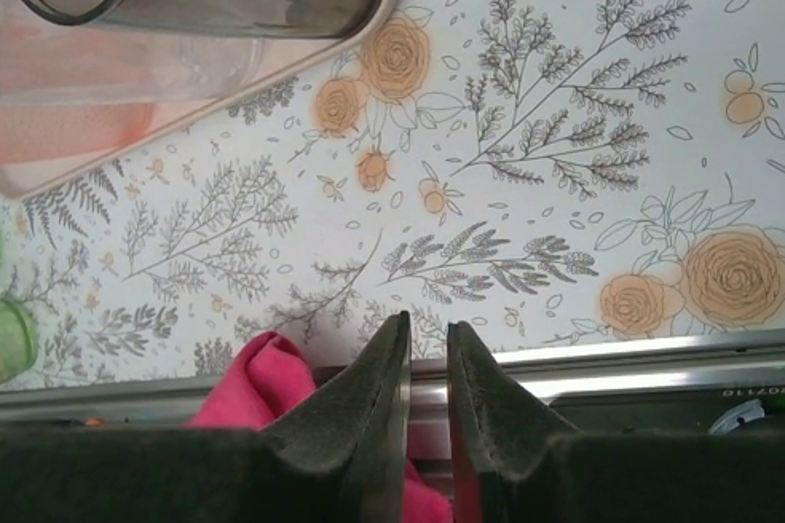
Q1. How far is the pink cloth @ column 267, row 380 laterally from where the fingertips are, in inches?
A1. Left 3.4 in

Q2. whats the distance to the tray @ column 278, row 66 from the gripper fingers
I need it in inches.
A2. 9.2 in

Q3. How far is it, along the gripper's heading, from the fingertips to the pink cloth, in inches?
A3. 3.0 in

